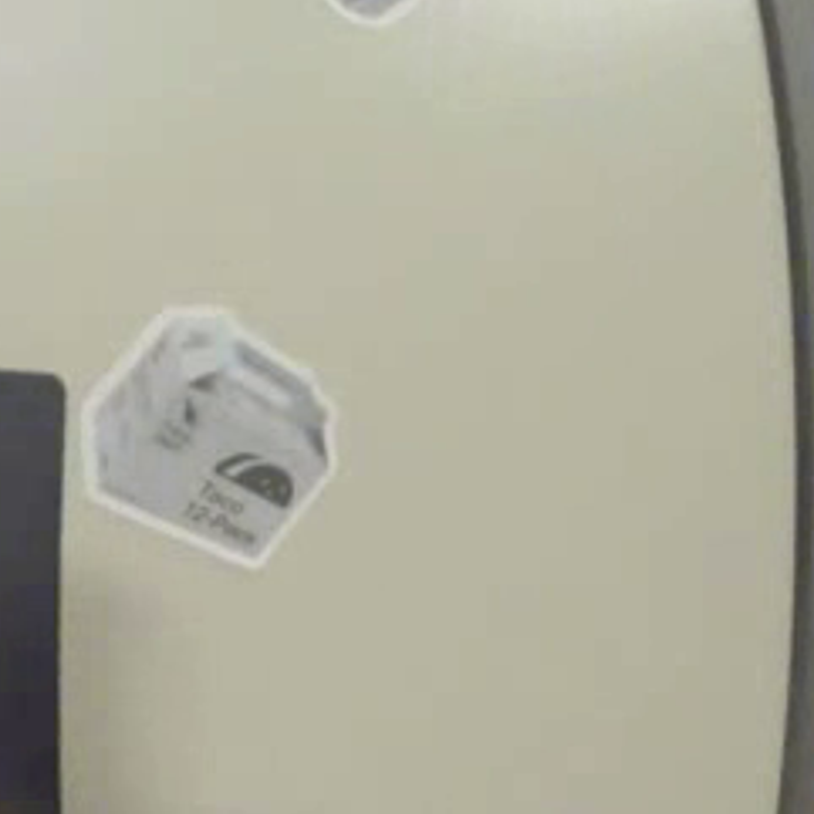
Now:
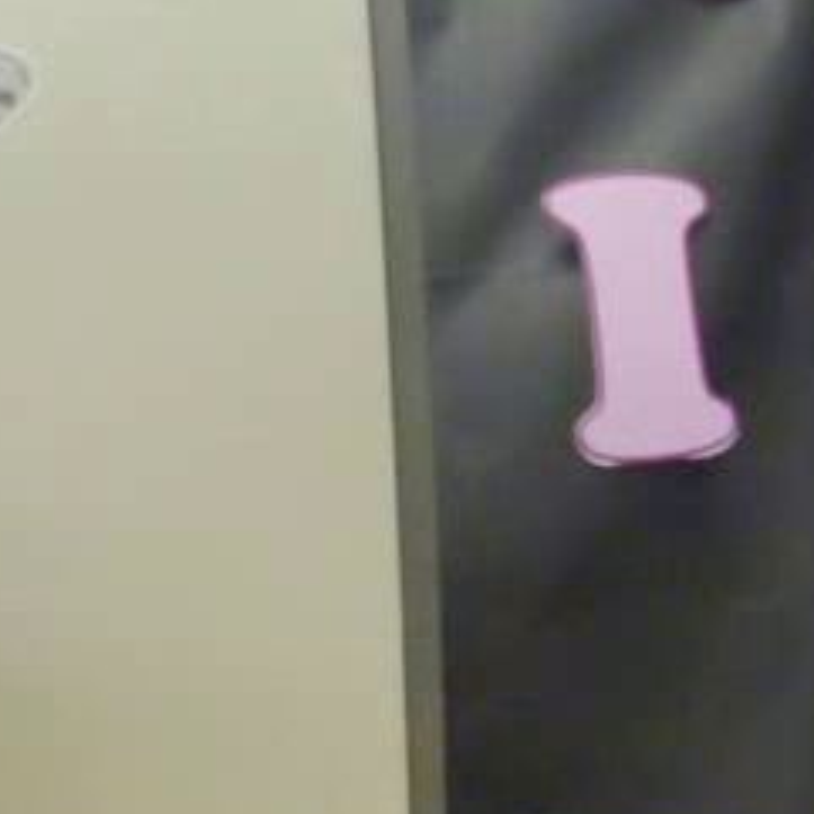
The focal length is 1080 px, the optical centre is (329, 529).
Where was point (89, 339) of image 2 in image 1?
out of view
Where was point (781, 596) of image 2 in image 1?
out of view
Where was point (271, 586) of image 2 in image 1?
out of view
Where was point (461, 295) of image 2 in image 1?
hidden
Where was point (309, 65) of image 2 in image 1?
[716, 449]
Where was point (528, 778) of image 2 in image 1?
out of view
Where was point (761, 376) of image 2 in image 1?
out of view
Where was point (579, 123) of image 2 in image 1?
out of view
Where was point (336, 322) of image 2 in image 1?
out of view
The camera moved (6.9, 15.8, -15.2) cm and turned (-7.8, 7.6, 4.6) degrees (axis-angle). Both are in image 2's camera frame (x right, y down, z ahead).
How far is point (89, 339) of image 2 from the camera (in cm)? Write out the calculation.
Match in image 1: out of view, so can't triangulate
Estimated depth ≈ 41.2 cm
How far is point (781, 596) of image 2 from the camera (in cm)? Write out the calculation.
Match in image 1: out of view, so can't triangulate
Estimated depth ≈ 100.1 cm
